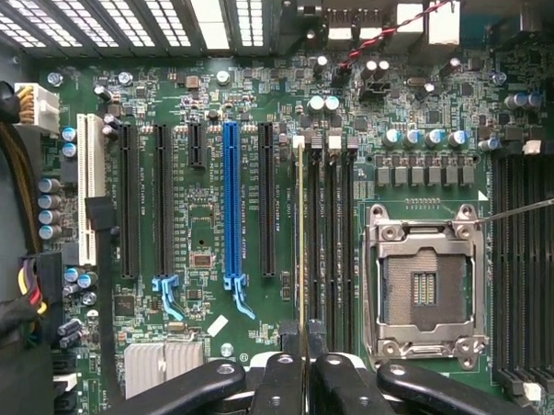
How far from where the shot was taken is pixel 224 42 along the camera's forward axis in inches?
8.09

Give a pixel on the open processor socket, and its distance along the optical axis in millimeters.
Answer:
[425, 289], 220 millimeters

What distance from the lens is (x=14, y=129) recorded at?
0.637 feet

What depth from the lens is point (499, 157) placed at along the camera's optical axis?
0.708ft

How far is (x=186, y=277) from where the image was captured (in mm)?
218

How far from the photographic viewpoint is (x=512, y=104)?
8.62 inches

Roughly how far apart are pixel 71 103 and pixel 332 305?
199 mm

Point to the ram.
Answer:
(302, 247)

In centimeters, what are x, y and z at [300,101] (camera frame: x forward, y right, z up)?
(22.1, 1.5, 6.4)

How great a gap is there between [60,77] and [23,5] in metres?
0.055

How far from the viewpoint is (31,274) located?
18.4 cm

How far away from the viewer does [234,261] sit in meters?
0.209

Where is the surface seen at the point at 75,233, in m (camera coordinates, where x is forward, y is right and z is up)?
(0.217, -0.121, -0.016)

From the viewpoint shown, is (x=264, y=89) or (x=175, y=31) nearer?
(x=175, y=31)

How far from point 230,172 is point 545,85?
0.671ft

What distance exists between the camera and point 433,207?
22.1 cm

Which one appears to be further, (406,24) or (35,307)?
(406,24)

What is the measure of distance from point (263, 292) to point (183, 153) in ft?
0.318

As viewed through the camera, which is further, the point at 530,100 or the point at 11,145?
the point at 530,100
